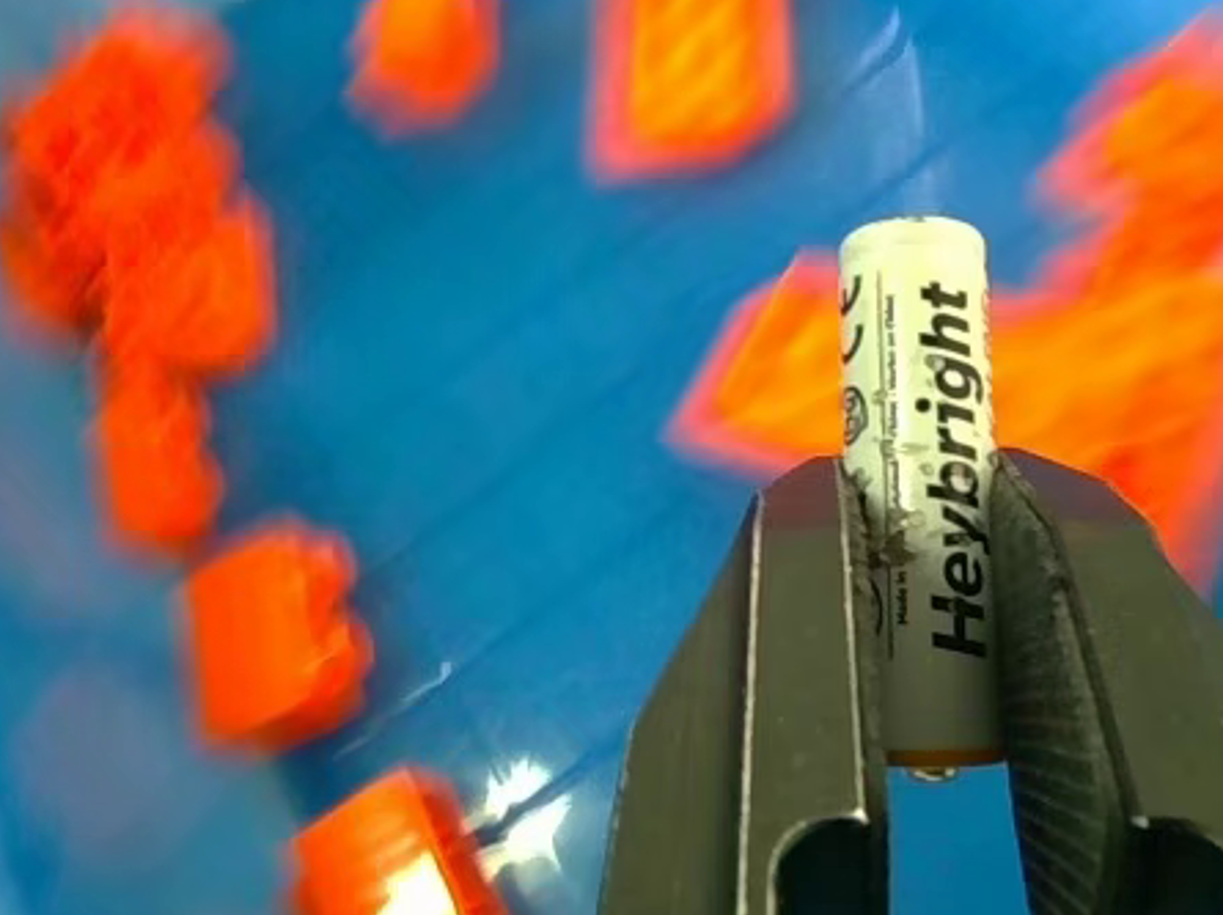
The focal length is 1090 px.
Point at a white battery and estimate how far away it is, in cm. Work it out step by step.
Pixel: (916, 375)
Edges: (915, 218), (924, 767)
Span in the image = sqrt((924 - 915)^2 + (767 - 218)^2) = 549 px
True span ≈ 4.9 cm
Distance from the camera = focal length * true span / span in the image = 1090 * 4.9 / 549 = 9.7 cm
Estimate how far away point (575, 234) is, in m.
0.213
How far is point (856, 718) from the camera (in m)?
0.062
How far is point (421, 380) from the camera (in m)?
0.204
